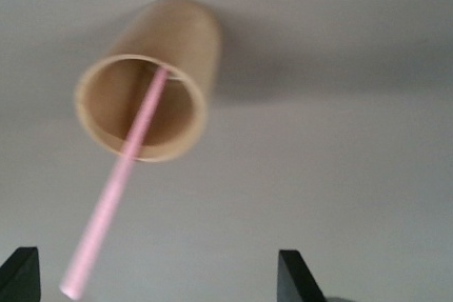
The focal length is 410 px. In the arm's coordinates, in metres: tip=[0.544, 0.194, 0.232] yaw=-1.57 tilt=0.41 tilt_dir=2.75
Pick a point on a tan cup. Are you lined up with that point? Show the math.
Tan cup: at (174, 35)
Where the gripper would land: (202, 114)
Gap right in the image ≈ -0.027 m
Gap up in the image ≈ 0.037 m
Image right, in the arm's axes = (cos(yaw), sin(yaw)) = (cos(-1.57), sin(-1.57)) = (0.001, -1.000)
Image up, in the arm's axes = (-sin(yaw), cos(yaw)) = (1.000, 0.001)
Move = gap right · image right + gap up · image up = -0.027 · (0.001, -1.000) + 0.037 · (1.000, 0.001) = (0.037, 0.027) m
Goal = tip + move = (0.544, 0.194) + (0.037, 0.027) = (0.581, 0.221) m
Length of the move = √(0.037² + 0.027²) = 0.046 m
Lined up (within 0.02 m)? 0.046 ≥ 0.02, so no
